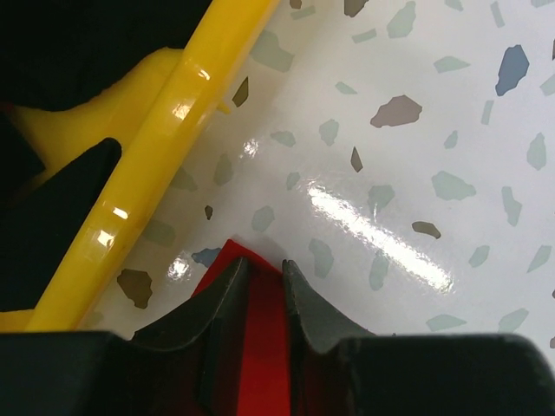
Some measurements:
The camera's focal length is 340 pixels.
Measured left/right from the fingertips, the yellow bin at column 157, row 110 sits 0.023 m to the left.
The distance separating the red cloth at column 264, row 390 from the fingertips is 0.061 m.
